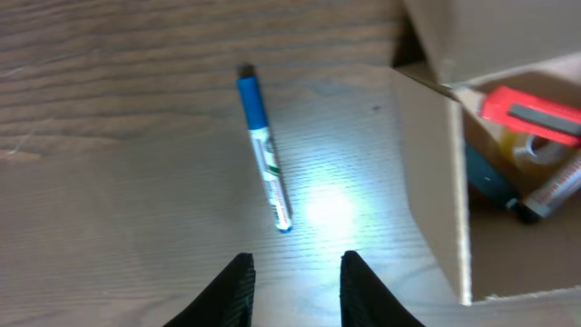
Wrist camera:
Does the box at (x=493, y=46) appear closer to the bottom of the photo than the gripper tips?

No.

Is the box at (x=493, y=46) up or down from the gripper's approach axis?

Up.

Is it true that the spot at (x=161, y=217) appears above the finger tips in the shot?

Yes.

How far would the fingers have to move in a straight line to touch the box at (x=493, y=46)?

Around 12.7 cm.

